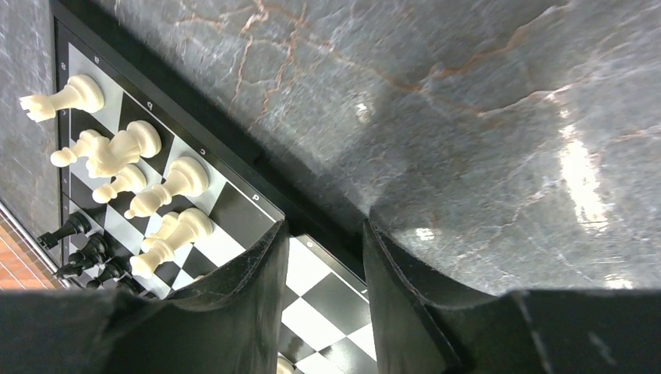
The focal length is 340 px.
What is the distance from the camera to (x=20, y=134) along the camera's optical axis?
9.95 inches

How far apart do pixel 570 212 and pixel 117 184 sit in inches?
7.76

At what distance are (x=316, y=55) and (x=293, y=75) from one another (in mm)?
13

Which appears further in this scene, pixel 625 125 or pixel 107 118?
pixel 107 118

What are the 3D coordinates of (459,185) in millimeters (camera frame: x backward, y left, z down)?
(-124, -48, -1)

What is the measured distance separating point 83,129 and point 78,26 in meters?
0.059

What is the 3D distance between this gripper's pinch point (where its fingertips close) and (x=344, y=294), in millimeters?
32

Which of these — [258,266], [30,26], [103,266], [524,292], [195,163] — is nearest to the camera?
[524,292]

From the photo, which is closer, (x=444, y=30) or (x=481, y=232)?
(x=444, y=30)

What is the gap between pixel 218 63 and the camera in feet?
0.468

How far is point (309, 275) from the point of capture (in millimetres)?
157

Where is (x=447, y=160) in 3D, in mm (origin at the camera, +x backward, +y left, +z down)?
(-121, -43, -10)

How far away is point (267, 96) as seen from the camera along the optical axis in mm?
140

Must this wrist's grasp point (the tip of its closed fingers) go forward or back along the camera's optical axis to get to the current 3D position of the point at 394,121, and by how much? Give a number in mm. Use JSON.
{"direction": "back", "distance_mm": 27}

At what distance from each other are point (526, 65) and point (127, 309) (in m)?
0.111

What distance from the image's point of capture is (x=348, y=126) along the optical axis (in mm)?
131

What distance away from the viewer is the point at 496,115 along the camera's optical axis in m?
0.107

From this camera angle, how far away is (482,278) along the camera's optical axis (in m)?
0.140

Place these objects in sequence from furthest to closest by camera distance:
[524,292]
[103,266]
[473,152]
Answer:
1. [103,266]
2. [473,152]
3. [524,292]

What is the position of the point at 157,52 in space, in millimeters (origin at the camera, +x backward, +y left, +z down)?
(-154, 79, -62)

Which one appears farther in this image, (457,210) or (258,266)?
(457,210)

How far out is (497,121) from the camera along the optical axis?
107 mm

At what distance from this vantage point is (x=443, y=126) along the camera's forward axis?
11.5 cm

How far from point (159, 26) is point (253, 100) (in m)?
0.054

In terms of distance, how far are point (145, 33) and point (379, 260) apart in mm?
145

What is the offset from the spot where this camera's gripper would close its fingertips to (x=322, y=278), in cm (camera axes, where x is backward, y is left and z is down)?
(-0.5, 0.1, 2.4)

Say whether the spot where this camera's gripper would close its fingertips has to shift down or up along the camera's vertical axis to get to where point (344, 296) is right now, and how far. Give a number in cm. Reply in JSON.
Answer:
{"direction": "down", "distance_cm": 3.2}
